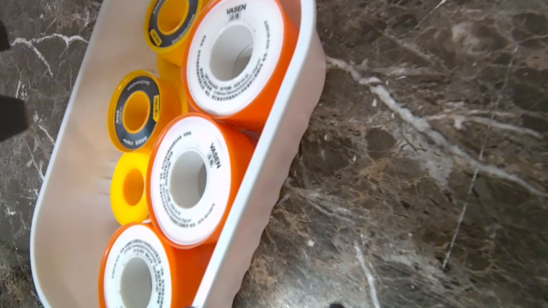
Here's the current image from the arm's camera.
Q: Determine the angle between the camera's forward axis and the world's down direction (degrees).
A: around 27°
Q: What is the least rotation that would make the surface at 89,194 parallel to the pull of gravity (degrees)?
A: around 17°
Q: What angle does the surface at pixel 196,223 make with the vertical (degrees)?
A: around 82°
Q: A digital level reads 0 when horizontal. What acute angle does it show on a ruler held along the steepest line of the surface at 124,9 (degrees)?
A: around 82°
